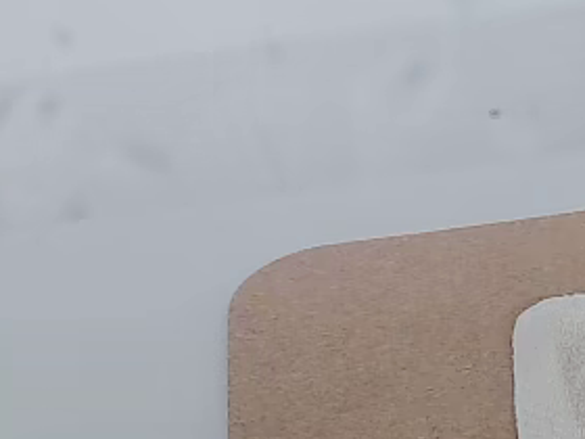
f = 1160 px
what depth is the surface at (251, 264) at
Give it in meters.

About 0.462 m.

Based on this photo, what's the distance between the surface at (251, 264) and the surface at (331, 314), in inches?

About 1.9 in.

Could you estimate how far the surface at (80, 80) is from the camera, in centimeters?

About 76.5 cm.

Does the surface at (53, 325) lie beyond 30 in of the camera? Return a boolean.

False

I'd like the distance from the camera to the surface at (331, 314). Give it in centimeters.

About 42.9 cm.

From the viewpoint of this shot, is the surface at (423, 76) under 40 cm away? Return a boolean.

False

